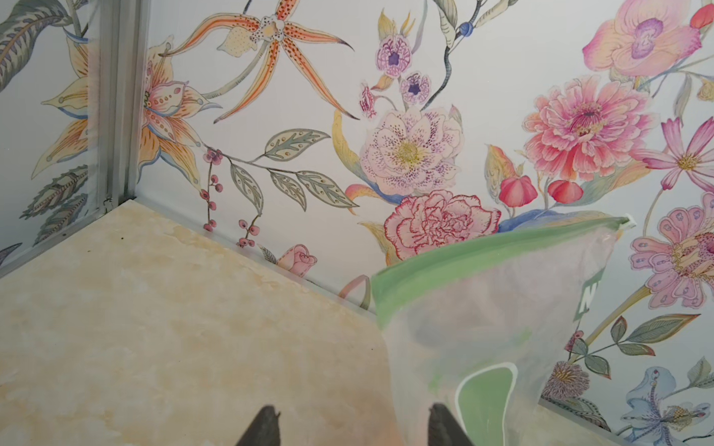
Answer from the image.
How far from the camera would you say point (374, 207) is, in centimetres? approximately 45.3 cm
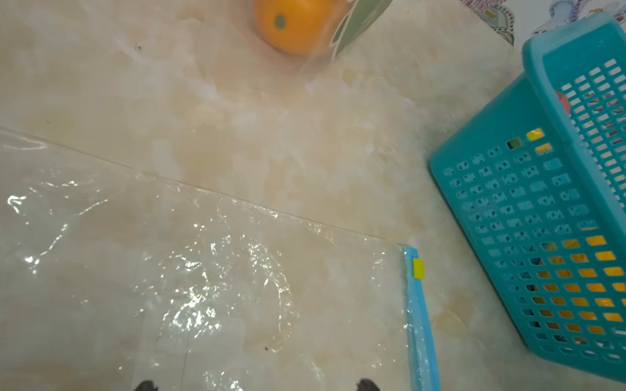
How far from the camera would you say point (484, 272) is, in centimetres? approximately 31.3 cm
